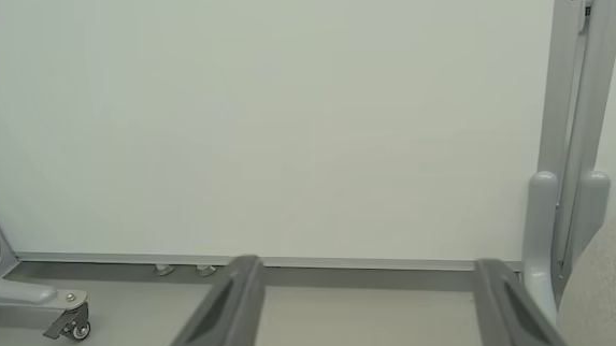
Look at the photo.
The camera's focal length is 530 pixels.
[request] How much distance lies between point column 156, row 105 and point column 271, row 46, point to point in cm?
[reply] 21.5cm
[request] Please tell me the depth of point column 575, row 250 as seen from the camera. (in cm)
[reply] 76.9cm
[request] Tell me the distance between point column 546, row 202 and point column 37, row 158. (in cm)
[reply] 85.1cm
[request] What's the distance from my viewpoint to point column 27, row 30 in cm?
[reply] 85.9cm
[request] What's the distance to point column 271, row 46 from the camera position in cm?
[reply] 77.8cm
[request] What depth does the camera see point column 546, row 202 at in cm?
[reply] 75.5cm
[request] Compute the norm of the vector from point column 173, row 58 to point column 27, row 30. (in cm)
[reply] 23.2cm
